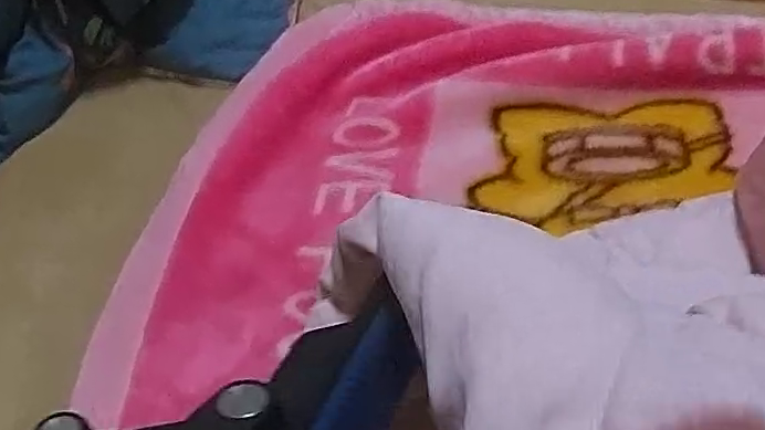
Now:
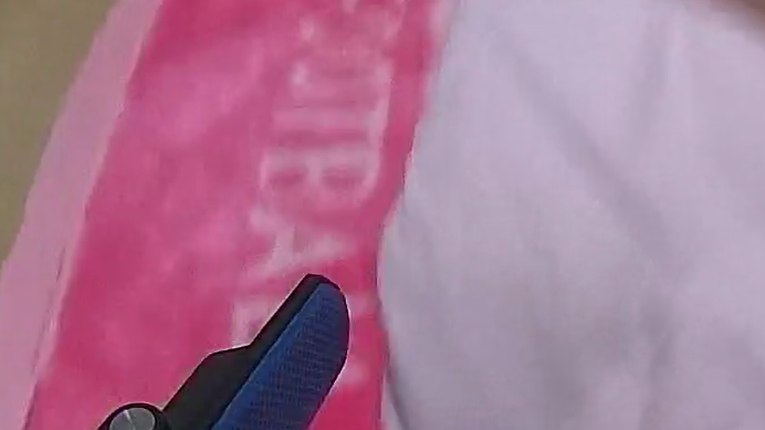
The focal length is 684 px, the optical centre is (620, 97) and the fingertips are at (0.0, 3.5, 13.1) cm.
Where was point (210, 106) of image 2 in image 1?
[211, 368]
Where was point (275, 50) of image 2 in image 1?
[264, 325]
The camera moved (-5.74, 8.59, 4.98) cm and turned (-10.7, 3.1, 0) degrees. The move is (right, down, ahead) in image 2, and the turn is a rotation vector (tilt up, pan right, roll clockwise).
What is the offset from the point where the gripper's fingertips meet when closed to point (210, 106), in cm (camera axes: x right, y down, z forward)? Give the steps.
Match in image 1: (211, 368)
Lens distortion: too large to triangulate
Estimated depth ≈ 26.7 cm
Right of the camera ≈ -18.4 cm
Down from the camera ≈ 0.4 cm
From the fingertips = (right, down, depth) - fingertips = (-18.4, 0.4, 26.7) - (0.0, 3.5, 13.1) = (-18.4, -3.1, 13.6) cm
Would closing now pinch that exact spot? no
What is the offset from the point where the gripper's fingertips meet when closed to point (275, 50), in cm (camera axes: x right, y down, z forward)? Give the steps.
Match in image 1: (264, 325)
Lens distortion: too large to triangulate
Estimated depth ≈ 29.2 cm
Right of the camera ≈ -16.2 cm
Down from the camera ≈ -2.2 cm
From the fingertips = (right, down, depth) - fingertips = (-16.2, -2.2, 29.2) - (0.0, 3.5, 13.1) = (-16.2, -5.7, 16.1) cm
Would closing now pinch that exact spot? no
